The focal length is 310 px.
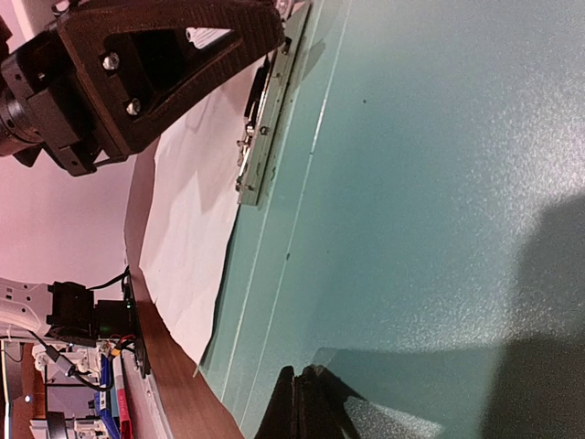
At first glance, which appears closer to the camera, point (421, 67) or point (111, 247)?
point (421, 67)

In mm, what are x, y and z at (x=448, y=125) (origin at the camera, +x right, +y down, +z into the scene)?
(39, -23, 69)

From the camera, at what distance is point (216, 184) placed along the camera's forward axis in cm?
17.1

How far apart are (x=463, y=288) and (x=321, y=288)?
0.049 m

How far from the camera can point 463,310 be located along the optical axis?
6.2 cm

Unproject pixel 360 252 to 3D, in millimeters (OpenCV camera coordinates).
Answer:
(19, 10, 89)

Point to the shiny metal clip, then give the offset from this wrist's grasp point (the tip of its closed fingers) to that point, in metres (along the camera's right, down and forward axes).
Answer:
(266,120), offset (-0.013, -0.094, 0.034)

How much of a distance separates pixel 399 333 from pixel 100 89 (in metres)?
0.133

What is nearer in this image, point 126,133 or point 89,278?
point 126,133

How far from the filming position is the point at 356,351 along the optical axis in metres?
0.086

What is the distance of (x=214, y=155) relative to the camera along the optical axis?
0.586 ft

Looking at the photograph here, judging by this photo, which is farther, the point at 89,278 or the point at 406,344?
the point at 89,278

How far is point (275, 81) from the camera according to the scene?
12.4cm

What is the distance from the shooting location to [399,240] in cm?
7.9

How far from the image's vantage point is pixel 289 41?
0.122 m

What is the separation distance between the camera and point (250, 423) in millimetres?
129

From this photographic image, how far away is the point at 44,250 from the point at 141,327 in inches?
13.95

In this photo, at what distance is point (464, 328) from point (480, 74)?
0.061 m
